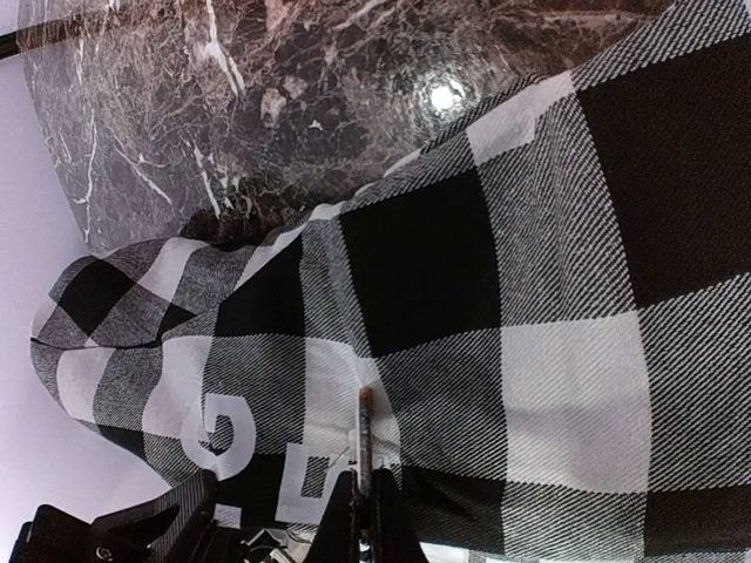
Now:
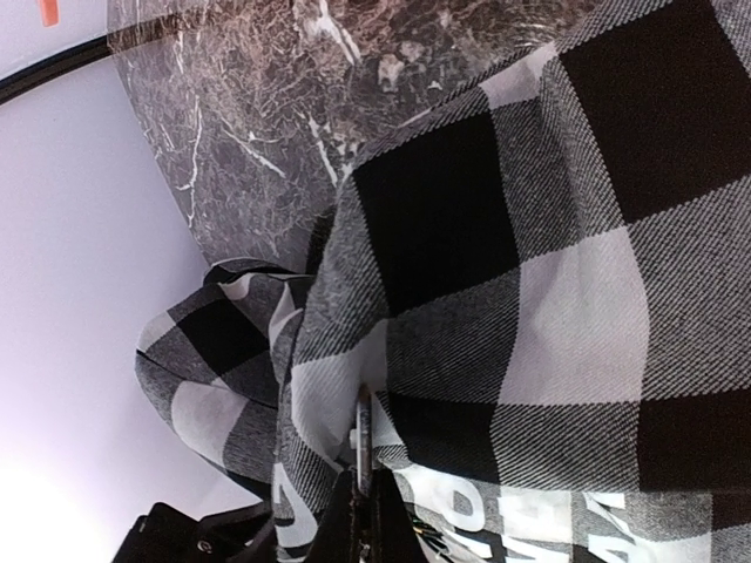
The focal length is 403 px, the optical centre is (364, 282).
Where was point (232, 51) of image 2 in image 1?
[127, 67]
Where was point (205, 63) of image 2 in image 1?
[102, 77]
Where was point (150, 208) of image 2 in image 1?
[48, 220]
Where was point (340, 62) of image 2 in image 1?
[225, 92]
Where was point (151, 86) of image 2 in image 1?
[53, 93]
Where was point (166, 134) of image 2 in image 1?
[64, 144]
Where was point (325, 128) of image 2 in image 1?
[209, 159]
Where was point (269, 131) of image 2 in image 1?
[157, 156]
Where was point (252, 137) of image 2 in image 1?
[142, 160]
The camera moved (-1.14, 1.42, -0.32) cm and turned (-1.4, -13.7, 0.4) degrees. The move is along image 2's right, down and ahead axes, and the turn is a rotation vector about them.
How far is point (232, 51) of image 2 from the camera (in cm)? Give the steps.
In image 1: (127, 67)
Lens distortion: too large to triangulate
Estimated depth ≈ 21.7 cm
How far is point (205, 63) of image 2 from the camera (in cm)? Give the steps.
In image 1: (102, 77)
Lens distortion: too large to triangulate
Estimated depth ≈ 25.4 cm
